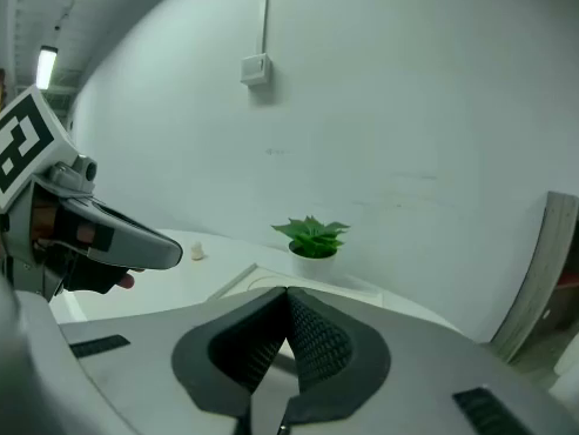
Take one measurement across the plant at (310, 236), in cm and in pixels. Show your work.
Physical span ≈ 15.7 cm
Edge pixels: (275, 229), (342, 244)
Apparent span = √((342 − 275)² + (244 − 229)²) = 69 px
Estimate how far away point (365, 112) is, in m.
0.446
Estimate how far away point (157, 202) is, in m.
0.832
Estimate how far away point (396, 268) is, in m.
0.481
